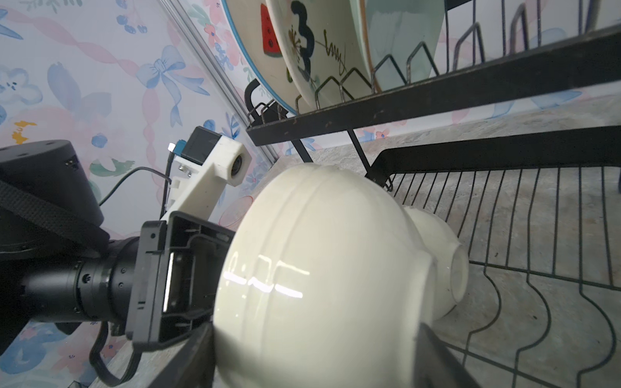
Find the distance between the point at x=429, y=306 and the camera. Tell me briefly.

About 0.088 metres.

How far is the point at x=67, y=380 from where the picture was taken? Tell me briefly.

Depth: 0.552 metres.

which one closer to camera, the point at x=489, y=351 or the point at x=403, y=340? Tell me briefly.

The point at x=403, y=340 is closest.

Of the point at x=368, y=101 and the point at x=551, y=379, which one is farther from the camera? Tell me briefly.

The point at x=551, y=379 is more distant.

